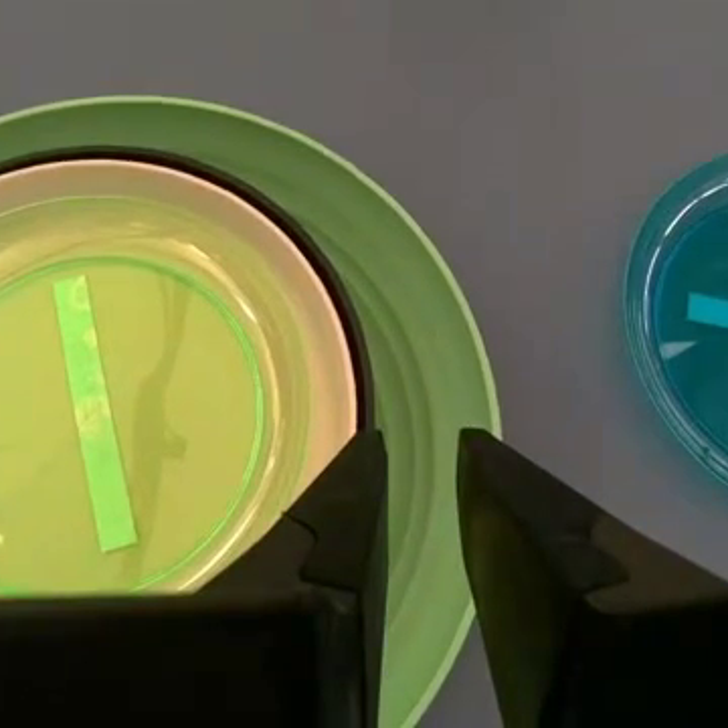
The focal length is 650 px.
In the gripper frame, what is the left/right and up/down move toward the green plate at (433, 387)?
0.7 inches right, then 1.4 inches down
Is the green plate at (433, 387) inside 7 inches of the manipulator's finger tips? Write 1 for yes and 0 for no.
1
